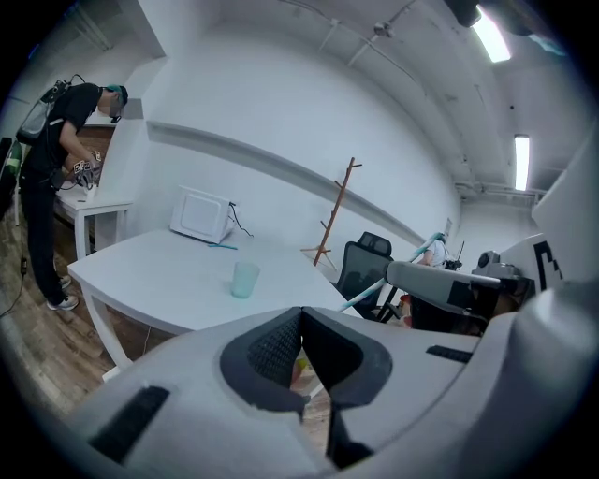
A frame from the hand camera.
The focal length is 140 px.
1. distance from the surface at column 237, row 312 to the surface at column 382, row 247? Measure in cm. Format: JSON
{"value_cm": 132.5}
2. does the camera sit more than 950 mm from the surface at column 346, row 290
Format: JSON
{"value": true}
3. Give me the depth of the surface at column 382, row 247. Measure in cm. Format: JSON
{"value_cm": 123.8}
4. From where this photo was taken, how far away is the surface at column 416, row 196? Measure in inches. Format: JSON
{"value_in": 65.4}
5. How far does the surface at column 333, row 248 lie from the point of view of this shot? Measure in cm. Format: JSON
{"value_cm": 154.4}
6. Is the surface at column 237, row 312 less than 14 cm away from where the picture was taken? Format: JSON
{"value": false}
